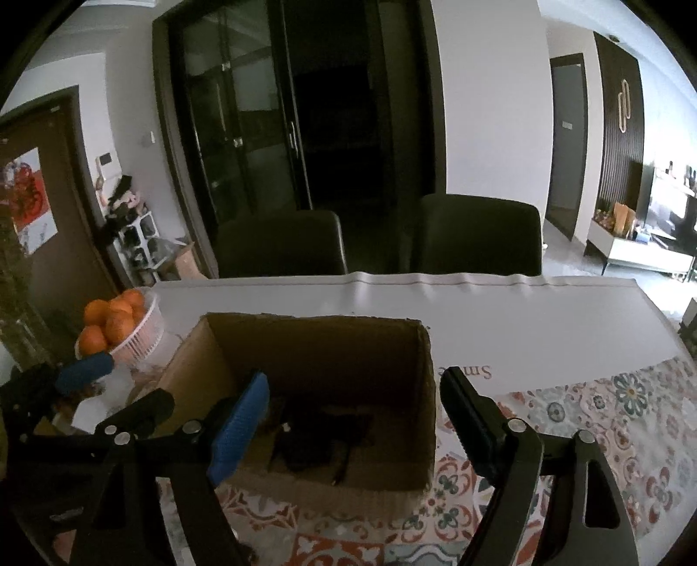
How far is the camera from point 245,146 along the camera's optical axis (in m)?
1.250

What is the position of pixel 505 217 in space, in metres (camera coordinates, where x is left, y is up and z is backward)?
(-0.414, 0.221, -0.615)

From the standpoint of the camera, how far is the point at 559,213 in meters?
2.372

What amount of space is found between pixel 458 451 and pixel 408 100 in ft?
4.876

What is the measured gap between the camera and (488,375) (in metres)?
0.334

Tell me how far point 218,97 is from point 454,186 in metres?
1.395

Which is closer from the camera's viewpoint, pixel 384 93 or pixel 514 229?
pixel 514 229

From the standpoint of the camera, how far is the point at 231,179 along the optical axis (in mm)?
1381

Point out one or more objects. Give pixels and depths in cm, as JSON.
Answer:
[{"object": "open-topped cardboard box", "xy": [305, 348], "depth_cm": 25.8}, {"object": "white sheet", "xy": [523, 322], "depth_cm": 40.1}]

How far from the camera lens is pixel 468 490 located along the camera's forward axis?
216 millimetres

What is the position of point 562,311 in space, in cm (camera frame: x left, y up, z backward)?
(-40.9, -2.1, -40.5)

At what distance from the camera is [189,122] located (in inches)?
44.88

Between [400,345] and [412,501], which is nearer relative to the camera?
[412,501]

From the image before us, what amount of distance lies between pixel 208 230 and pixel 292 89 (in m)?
1.050

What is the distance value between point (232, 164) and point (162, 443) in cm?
164.8

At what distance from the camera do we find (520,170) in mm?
1034

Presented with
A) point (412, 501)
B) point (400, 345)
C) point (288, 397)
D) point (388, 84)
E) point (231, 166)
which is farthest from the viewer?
point (231, 166)

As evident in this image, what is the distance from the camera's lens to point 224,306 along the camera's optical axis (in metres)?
0.535
